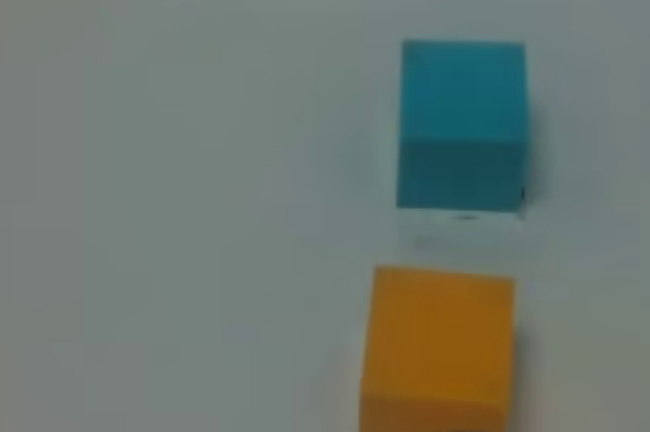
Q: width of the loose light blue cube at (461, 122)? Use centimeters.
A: Approx. 4.0 cm.
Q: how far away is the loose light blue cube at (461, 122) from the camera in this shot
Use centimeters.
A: Approx. 40.8 cm.
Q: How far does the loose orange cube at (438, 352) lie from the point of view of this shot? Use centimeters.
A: Approx. 36.1 cm.
